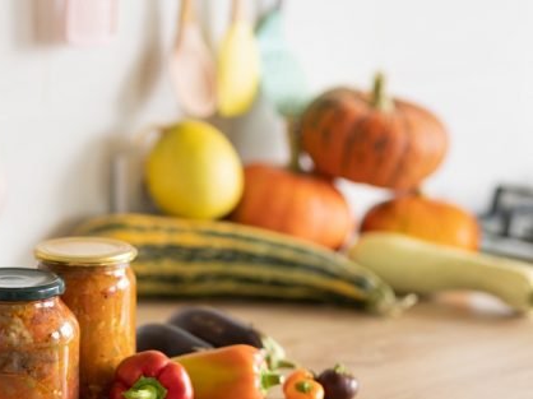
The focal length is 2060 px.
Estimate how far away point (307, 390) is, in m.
1.80
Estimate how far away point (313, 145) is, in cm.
230.1
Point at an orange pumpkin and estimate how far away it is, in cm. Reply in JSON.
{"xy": [372, 138], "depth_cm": 227.0}
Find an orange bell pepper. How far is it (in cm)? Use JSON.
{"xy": [228, 379], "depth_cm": 177.7}
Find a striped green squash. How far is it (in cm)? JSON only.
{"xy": [239, 263], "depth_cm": 218.9}
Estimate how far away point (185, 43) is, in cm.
223.4
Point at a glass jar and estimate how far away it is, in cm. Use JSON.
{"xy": [10, 356], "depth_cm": 165.2}
